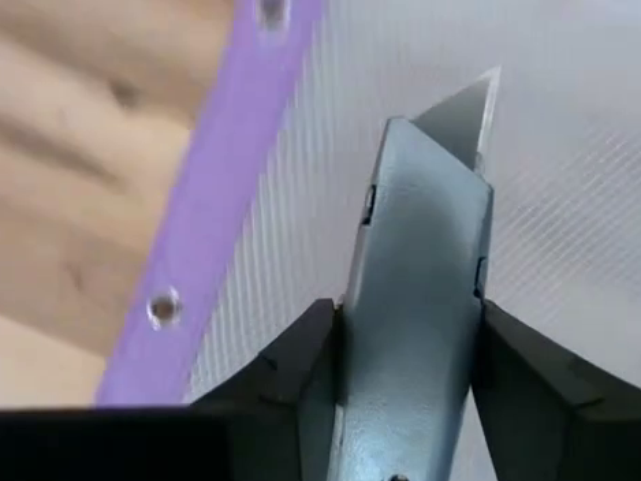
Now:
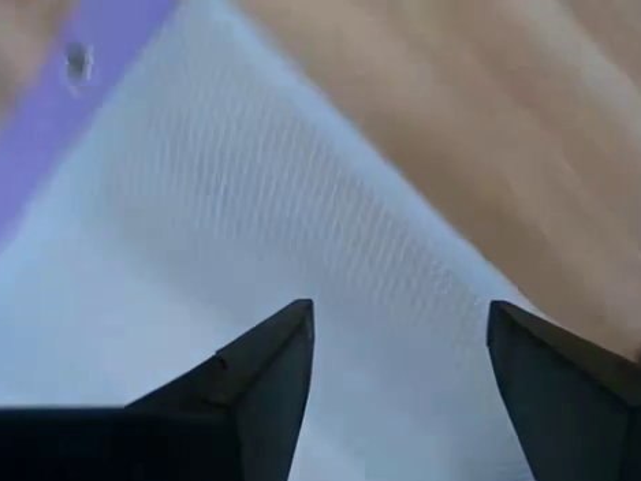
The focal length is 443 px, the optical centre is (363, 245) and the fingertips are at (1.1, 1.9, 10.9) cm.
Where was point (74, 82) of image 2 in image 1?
[269, 31]
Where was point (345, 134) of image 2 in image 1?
out of view
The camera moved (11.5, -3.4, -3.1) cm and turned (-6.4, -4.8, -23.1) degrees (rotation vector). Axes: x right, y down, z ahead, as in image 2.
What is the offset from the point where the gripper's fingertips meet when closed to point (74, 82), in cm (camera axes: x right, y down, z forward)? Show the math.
Same point in image 1: (269, 31)
Lens distortion: small
With the camera's turn undone = (269, 31) rotated by (6.4, 4.8, 23.1) degrees = (408, -45)
Shift in x = 408 - 74 = 334 px
Pixels from centre = 408 - 363 = 45 px
Depth = (focal length · move right - pixels from centre · move ahead) / shift = (443 · 11.5 - 45 · (-3.1)) / 334 = (5094.5 - (-139.5)) / 334 = 5234 / 334 = 15.7 cm
Right of the camera ≈ -10.4 cm
Down from the camera ≈ -5.8 cm
From the fingertips = (right, down, depth) - fingertips = (-10.4, -5.8, 15.7) - (1.1, 1.9, 10.9) = (-11.5, -7.7, 4.8) cm
Between the fingers? no
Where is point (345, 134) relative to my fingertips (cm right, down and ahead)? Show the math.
Same point in image 1: out of view, so can't triangulate
Depth by eye ≈ 15.2 cm
Right of the camera = (x - centre x) · depth / focal length = (345 - 363) · 15.2 / 443 = -0.6 cm
Down from the camera = (y - centre y) · depth / focal length = (134 - 245) · 15.2 / 443 = -3.8 cm
From the fingertips = (right, down, depth) - fingertips = (-0.6, -3.8, 15.2) - (1.1, 1.9, 10.9) = (-1.7, -5.7, 4.3) cm
Between the fingers? no
